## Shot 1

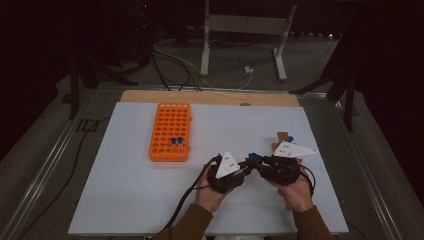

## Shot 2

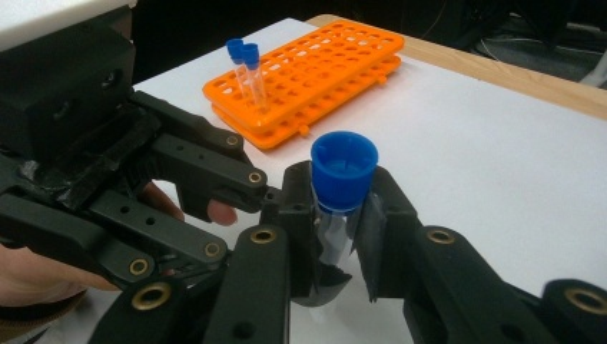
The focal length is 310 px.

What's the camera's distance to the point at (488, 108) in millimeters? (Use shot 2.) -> It's about 354 millimetres away.
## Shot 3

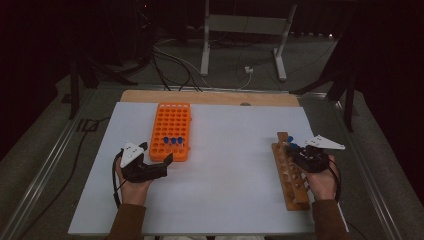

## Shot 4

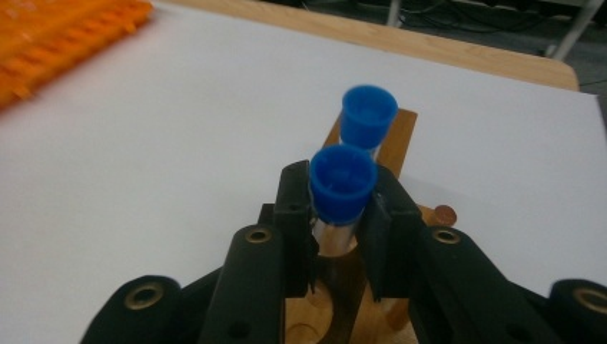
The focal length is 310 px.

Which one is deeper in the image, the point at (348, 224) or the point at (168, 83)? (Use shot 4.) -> The point at (168, 83) is the farther one.
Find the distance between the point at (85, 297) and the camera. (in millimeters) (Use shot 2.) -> Close to 253 millimetres.
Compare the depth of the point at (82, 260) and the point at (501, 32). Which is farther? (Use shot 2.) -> The point at (501, 32), by depth.
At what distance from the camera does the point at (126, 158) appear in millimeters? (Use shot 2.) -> 127 millimetres.
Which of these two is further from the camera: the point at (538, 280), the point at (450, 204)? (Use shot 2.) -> I'd go with the point at (450, 204).
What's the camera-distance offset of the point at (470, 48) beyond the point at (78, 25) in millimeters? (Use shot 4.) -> That's about 63 millimetres.
